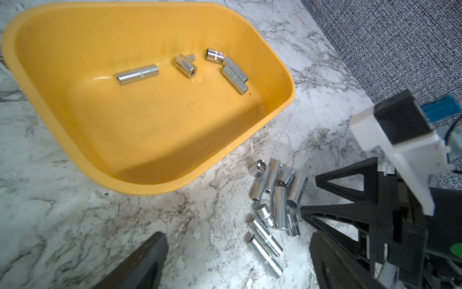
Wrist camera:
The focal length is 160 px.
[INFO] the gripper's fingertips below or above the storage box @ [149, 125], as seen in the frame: below
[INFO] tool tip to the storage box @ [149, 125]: 0.140m
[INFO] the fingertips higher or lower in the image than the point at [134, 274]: higher
